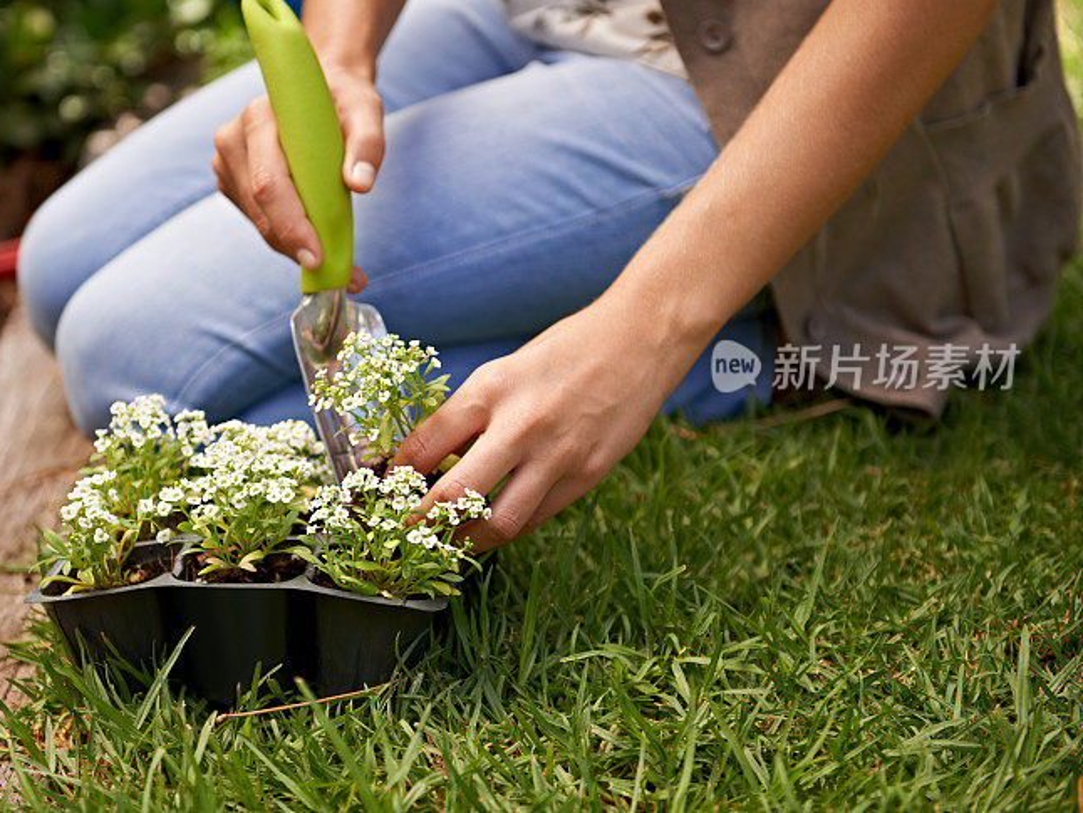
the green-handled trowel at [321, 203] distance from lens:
88cm.
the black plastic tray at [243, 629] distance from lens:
85cm.
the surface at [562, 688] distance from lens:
87cm.
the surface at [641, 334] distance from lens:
84cm.
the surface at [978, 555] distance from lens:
95cm.
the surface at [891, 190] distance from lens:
101cm.
